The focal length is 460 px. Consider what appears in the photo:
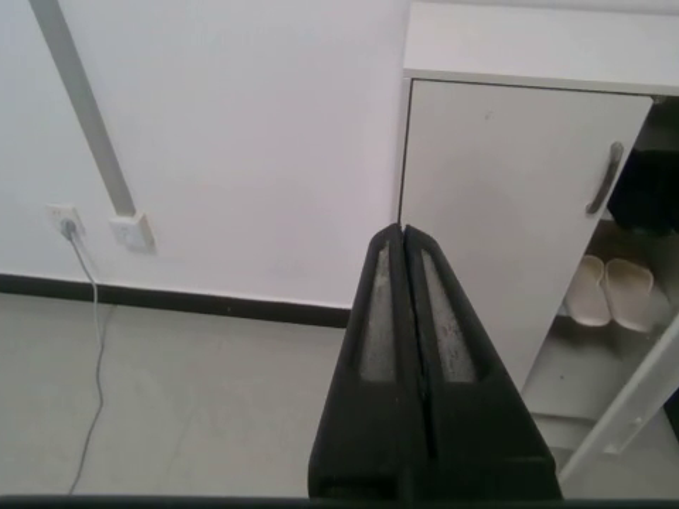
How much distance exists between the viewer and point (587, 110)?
17.42 inches

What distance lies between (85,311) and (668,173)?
1.226 meters

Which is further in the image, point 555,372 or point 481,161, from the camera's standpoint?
point 555,372

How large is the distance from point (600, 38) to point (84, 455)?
108.9 centimetres

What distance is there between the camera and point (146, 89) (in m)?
0.792

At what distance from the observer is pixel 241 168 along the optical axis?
86.9 centimetres

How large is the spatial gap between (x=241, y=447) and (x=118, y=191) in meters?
0.554

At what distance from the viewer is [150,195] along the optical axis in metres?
0.941

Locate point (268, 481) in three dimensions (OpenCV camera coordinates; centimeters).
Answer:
(-13.3, 42.3, 87.1)

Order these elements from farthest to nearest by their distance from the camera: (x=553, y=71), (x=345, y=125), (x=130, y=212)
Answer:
1. (x=130, y=212)
2. (x=345, y=125)
3. (x=553, y=71)

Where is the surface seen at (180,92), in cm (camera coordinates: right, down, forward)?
(-26.2, -26.7, 78.7)

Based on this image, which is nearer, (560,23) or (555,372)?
(560,23)

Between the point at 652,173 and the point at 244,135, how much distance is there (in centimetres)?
64.4

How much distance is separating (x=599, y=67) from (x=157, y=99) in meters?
0.666

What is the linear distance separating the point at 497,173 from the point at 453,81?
0.377ft

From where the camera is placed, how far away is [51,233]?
105.9 cm

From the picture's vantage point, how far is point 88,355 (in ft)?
3.530

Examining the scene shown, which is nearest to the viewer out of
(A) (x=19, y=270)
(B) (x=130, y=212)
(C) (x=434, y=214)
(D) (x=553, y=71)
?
(D) (x=553, y=71)

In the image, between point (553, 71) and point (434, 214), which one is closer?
point (553, 71)

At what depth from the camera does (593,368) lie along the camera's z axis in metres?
0.888

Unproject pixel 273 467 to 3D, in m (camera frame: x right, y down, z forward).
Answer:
(-0.125, 0.406, 0.891)

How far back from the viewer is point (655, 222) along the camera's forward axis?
575mm

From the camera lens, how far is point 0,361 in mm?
1072
